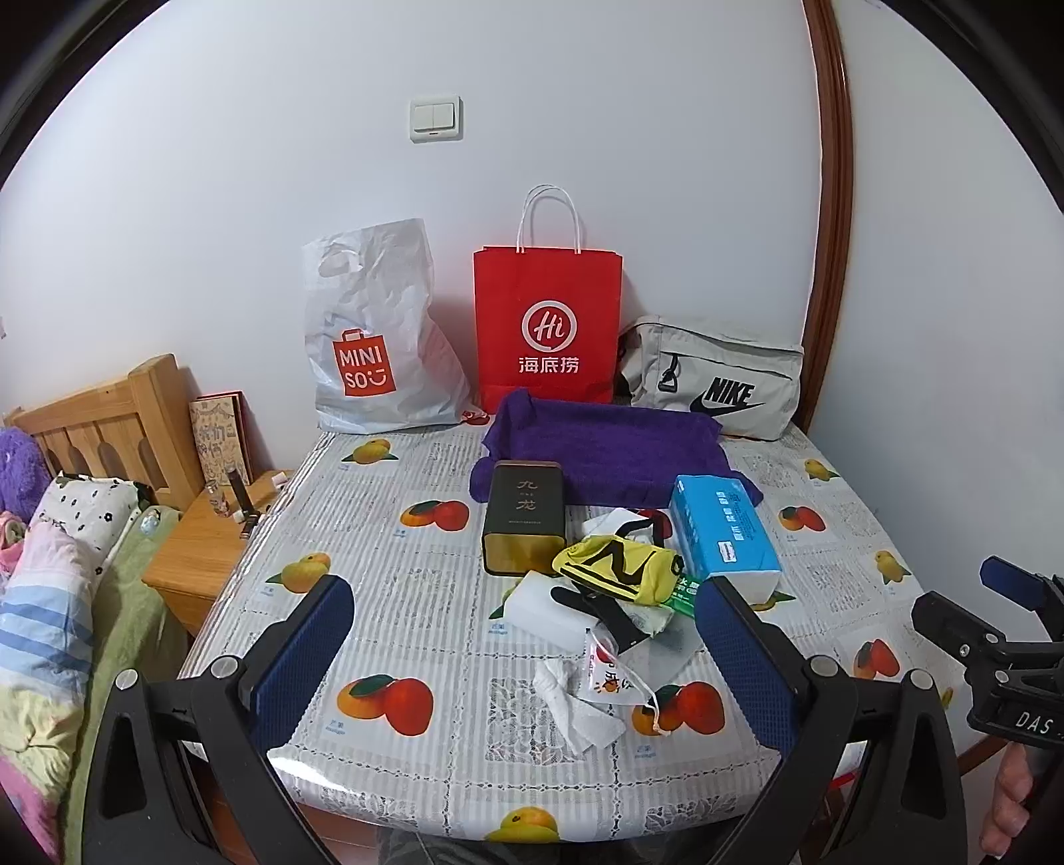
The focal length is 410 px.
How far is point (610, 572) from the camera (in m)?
0.343
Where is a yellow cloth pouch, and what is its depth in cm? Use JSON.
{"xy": [619, 564], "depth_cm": 34.9}
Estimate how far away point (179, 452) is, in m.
0.695
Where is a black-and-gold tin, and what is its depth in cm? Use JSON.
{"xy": [526, 516], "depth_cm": 39.5}
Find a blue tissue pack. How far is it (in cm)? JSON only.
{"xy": [722, 533], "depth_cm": 38.1}
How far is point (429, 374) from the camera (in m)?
0.581
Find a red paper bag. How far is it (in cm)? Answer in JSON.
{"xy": [549, 327], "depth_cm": 61.5}
